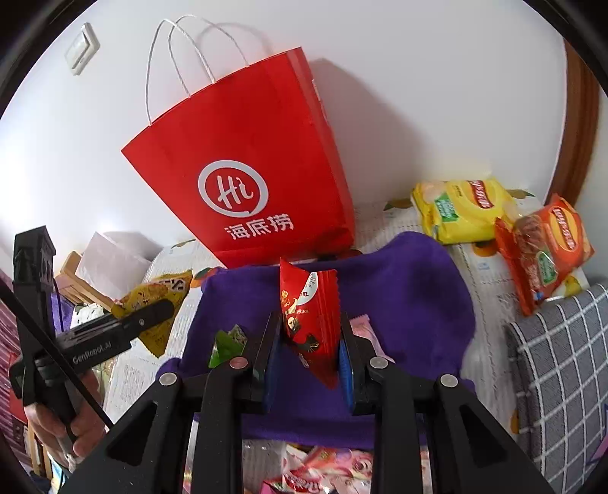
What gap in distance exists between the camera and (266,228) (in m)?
0.297

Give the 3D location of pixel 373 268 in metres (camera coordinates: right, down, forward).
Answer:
(0.079, 0.012, 0.276)

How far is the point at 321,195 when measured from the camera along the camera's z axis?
252mm

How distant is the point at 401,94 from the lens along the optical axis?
0.238 meters

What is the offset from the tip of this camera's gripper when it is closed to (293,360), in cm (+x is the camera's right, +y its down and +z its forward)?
(-1.8, 8.3, 12.7)

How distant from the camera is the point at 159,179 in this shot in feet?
0.769

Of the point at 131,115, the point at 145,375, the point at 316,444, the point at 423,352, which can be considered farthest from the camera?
the point at 145,375

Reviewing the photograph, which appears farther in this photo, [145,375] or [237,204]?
[145,375]

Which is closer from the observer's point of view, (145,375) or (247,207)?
(247,207)

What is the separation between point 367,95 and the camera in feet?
0.813

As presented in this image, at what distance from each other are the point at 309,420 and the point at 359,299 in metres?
0.154

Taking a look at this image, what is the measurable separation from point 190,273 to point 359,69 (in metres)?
0.310

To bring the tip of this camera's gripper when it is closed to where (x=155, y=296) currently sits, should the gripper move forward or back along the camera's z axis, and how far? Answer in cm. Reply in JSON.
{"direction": "forward", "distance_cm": 4.4}

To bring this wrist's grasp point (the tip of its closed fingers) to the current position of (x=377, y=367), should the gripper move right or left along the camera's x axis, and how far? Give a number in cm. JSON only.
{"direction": "right", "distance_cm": 2.3}

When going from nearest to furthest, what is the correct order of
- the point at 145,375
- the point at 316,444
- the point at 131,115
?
1. the point at 316,444
2. the point at 131,115
3. the point at 145,375

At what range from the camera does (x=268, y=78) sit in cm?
14.9

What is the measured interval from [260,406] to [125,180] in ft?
1.730

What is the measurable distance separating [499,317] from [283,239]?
29.9 cm

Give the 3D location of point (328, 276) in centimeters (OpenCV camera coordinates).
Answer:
(0.9, 0.8, 10.8)

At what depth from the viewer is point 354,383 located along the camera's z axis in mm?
69

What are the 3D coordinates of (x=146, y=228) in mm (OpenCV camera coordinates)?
(-413, -75, 489)

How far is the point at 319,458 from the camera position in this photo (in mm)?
157

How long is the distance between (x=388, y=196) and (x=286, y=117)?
0.253m

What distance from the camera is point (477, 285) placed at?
23.9 cm

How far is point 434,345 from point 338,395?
0.369 ft

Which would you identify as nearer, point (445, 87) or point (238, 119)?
point (238, 119)

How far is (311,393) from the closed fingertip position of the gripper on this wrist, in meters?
0.147
